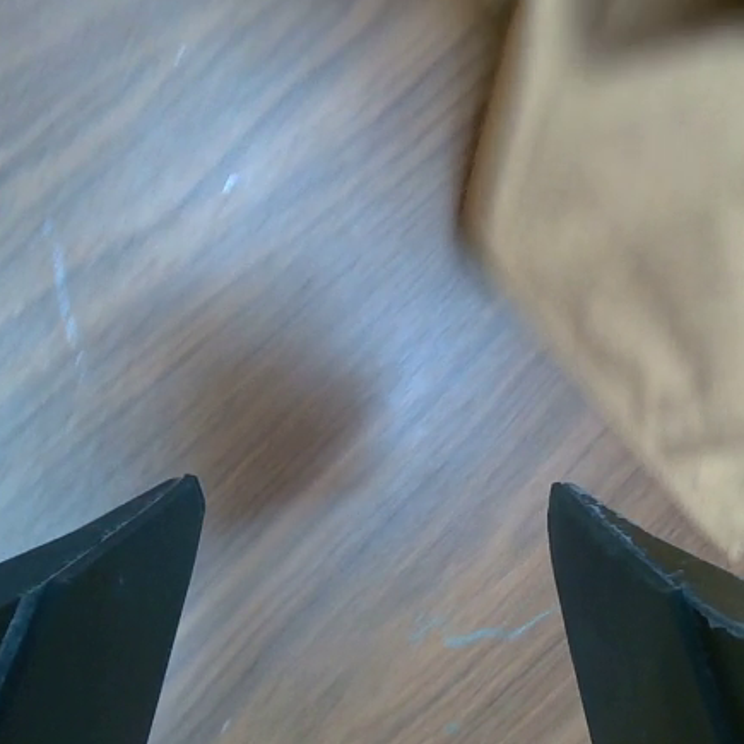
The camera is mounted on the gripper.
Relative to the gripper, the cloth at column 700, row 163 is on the right.
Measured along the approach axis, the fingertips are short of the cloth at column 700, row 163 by 14 centimeters.
